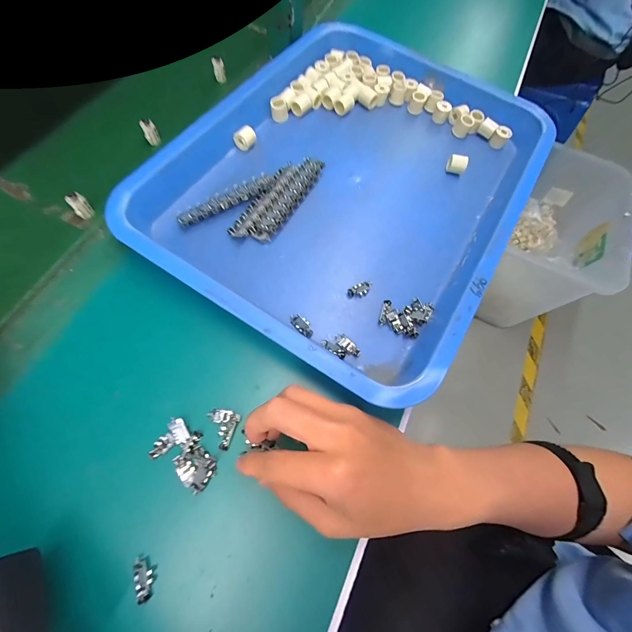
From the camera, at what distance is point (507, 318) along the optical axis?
1.05m

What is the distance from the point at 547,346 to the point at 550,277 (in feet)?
1.67

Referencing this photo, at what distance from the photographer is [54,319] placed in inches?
11.20

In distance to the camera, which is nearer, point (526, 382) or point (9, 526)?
point (9, 526)

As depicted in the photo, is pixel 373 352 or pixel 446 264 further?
pixel 446 264

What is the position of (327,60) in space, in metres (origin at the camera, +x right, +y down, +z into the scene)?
(0.016, -0.349, 0.428)

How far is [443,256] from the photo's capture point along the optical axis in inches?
13.86

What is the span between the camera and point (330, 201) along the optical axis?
347 mm

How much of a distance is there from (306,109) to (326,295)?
0.26 meters

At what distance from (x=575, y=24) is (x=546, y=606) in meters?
1.32

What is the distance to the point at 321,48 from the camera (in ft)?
1.39

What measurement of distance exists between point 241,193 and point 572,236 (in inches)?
49.89

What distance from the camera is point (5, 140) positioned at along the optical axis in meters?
0.90

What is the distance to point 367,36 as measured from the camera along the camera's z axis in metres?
0.42

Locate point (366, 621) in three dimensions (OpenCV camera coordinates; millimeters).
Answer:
(54, 325, 332)

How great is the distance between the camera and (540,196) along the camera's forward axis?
3.699 feet

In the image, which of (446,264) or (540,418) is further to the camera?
(540,418)

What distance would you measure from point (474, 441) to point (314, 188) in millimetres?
990

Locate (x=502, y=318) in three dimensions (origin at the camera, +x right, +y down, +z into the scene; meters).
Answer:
(0.636, 0.010, 1.069)

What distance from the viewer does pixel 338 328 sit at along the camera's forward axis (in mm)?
296

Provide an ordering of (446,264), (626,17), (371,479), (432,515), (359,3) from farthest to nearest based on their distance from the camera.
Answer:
1. (626,17)
2. (359,3)
3. (446,264)
4. (432,515)
5. (371,479)

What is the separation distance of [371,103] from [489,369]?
0.97 m

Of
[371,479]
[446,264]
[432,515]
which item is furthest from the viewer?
[446,264]
